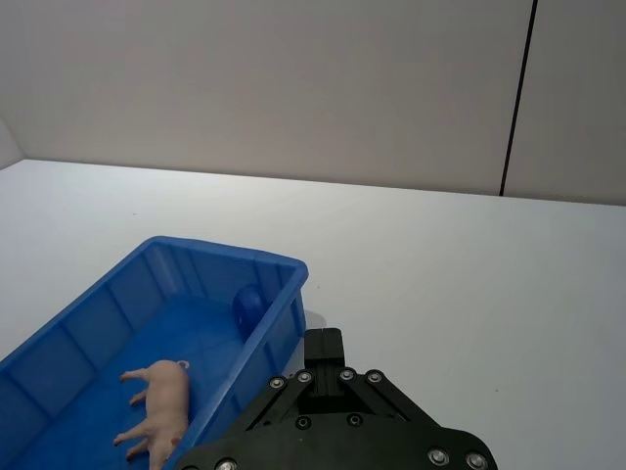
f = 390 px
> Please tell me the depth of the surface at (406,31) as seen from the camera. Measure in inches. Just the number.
17.2
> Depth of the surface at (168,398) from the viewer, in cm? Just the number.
28.1
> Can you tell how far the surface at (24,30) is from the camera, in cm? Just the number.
64.4
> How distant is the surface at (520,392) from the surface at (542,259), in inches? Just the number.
6.5
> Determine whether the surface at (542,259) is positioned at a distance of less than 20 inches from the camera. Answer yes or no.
Yes.
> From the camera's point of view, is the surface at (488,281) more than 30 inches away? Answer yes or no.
No.
